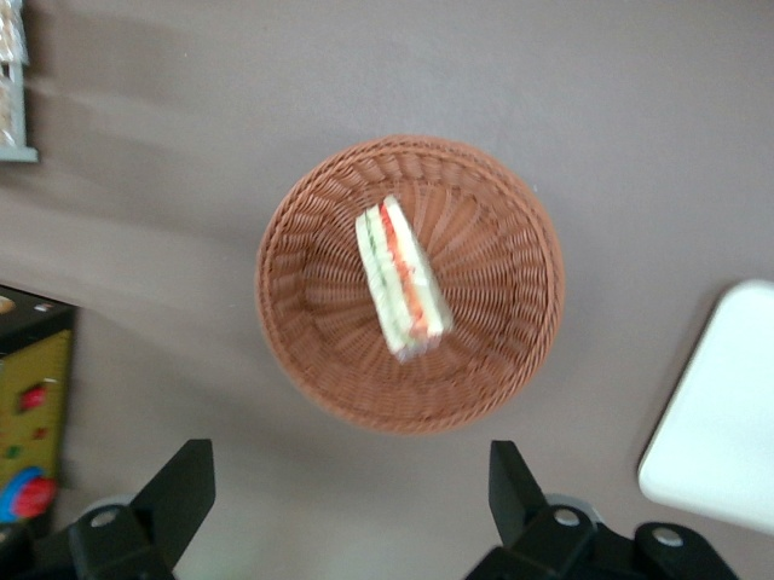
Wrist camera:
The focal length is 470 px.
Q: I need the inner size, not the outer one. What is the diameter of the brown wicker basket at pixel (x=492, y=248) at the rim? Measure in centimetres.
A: 27
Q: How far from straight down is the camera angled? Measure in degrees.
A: 14
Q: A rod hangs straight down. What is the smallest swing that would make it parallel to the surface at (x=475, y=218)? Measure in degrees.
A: 86
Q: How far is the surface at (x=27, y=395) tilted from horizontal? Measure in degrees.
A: 89
